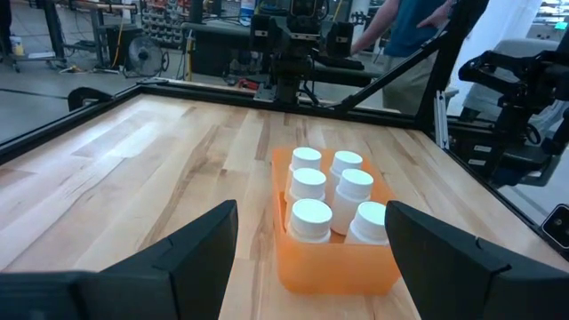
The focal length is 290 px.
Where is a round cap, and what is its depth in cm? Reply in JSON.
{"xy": [311, 217], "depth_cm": 24.7}
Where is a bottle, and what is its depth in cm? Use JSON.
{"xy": [356, 180], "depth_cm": 31.8}
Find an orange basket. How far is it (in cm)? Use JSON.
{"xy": [334, 268], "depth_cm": 25.6}
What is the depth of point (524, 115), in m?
0.720
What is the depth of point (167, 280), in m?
0.056
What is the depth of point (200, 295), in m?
0.072
